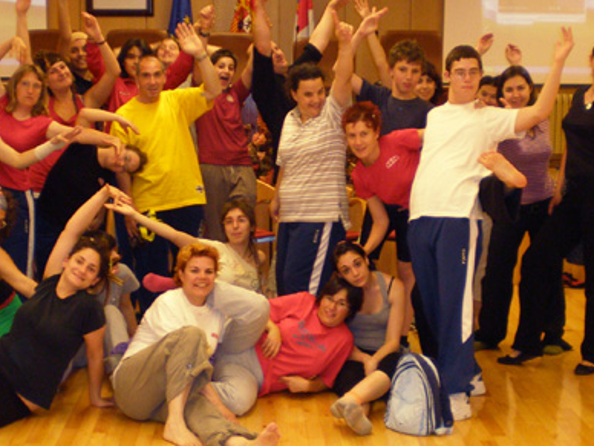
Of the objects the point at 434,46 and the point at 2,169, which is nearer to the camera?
the point at 2,169

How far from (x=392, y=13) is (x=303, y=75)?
6.64 m

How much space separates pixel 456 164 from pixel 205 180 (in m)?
1.52

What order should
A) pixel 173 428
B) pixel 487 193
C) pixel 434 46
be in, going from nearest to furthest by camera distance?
pixel 173 428, pixel 487 193, pixel 434 46

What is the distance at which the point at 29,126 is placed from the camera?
4647mm

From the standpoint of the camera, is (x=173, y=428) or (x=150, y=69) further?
(x=150, y=69)

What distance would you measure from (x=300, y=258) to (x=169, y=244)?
2.39ft

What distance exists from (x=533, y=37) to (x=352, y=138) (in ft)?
24.2

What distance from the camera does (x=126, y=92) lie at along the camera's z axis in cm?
510

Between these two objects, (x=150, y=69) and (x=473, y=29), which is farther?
(x=473, y=29)

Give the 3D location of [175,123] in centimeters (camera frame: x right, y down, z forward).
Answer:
(-59, -48, 483)

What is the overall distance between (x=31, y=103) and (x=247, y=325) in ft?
4.94

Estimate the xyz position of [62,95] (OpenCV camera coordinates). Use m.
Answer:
(-1.17, -0.63, 4.95)

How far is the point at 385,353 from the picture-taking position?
14.1 ft

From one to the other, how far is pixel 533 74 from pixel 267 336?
7.84 meters

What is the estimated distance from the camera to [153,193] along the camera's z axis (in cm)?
478

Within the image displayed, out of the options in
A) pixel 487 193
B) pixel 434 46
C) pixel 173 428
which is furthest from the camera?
pixel 434 46

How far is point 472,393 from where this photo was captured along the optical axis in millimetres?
4475

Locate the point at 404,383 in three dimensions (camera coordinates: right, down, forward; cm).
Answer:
(44, 66, 409)

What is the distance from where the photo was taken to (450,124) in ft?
13.7

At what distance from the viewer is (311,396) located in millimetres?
4474

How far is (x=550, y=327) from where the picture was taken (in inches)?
202

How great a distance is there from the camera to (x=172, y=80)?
5.38 m
